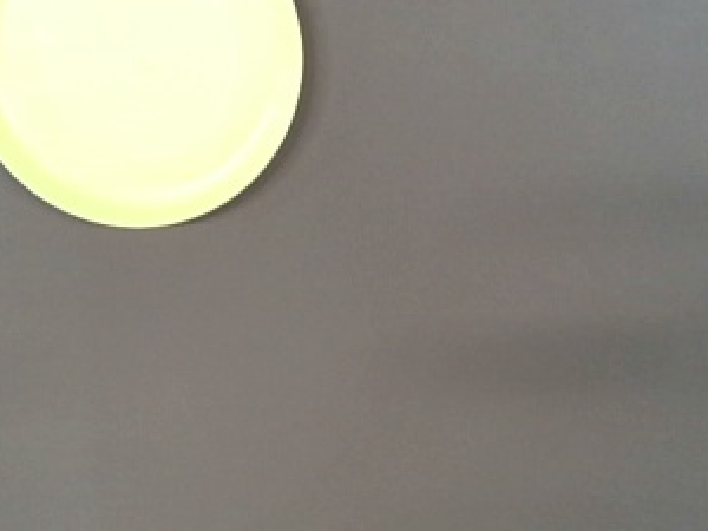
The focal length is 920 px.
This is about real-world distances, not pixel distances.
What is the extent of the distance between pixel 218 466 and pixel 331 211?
176mm

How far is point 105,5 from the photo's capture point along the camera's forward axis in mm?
487

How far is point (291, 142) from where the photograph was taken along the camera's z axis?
20.35 inches

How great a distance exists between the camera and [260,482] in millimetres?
570

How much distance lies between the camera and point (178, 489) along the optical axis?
56.8 cm

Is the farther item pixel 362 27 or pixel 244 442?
pixel 244 442

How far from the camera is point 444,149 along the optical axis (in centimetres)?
52.3

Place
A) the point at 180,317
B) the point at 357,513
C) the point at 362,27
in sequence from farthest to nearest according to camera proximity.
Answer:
the point at 357,513 → the point at 180,317 → the point at 362,27

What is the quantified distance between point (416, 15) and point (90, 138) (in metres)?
0.193

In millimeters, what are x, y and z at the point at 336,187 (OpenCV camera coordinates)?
(-11, -45, 525)

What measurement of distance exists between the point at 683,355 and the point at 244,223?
27.6cm

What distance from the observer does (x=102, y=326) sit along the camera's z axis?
0.538m

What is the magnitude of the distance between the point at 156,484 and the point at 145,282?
133 mm

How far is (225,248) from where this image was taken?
53.0 cm

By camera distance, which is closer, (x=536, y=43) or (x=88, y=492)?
(x=536, y=43)

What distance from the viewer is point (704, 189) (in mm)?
538

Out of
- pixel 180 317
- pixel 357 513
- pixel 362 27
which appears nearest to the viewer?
pixel 362 27

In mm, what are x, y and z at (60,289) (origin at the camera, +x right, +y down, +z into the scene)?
(-175, 14, 531)

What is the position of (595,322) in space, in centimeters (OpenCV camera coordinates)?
(14.3, 3.4, 55.5)

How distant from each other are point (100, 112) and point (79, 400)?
0.177m

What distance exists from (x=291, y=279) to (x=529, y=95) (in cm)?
17.1

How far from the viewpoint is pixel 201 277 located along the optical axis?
53.4 cm

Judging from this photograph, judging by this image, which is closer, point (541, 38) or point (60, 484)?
point (541, 38)
